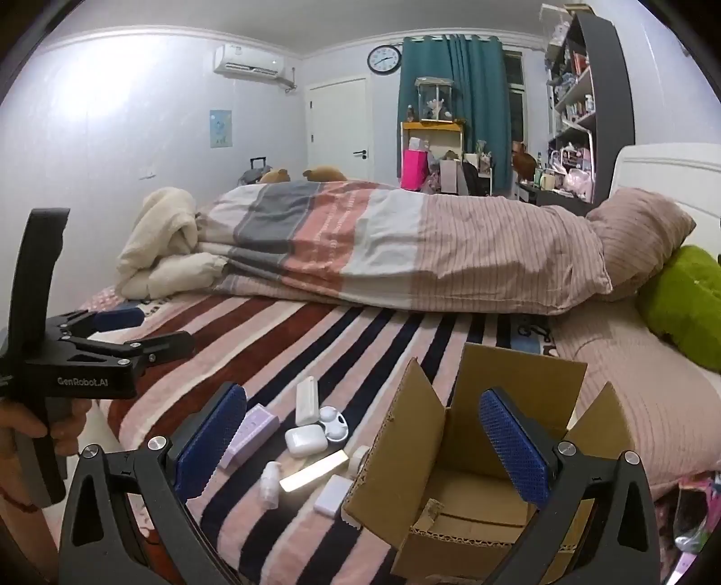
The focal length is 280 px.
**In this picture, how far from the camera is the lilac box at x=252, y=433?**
0.312 meters.

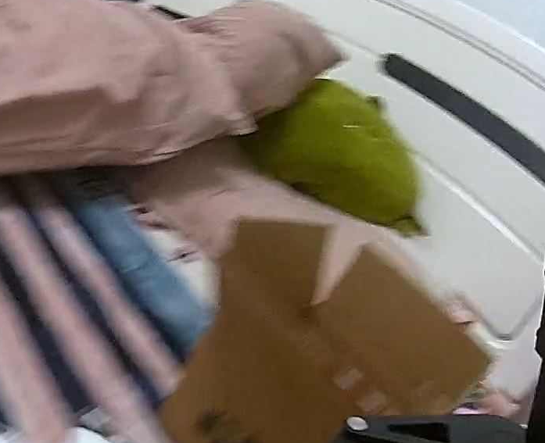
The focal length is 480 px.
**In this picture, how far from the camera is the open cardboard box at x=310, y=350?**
0.230 meters.

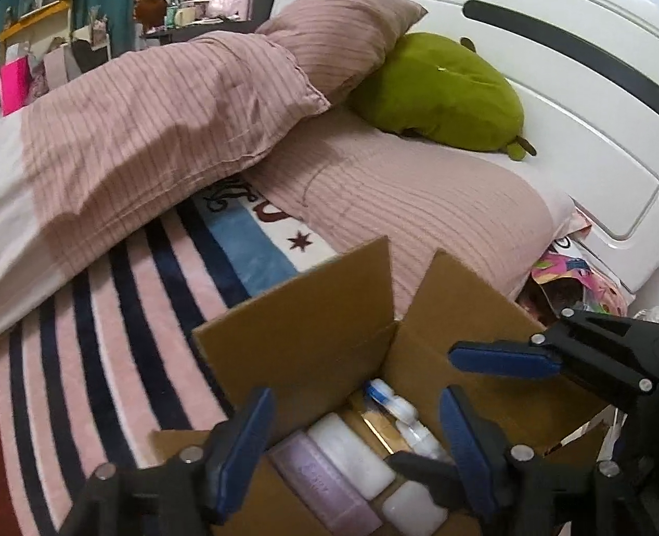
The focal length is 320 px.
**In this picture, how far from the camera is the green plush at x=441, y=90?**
0.453 meters.

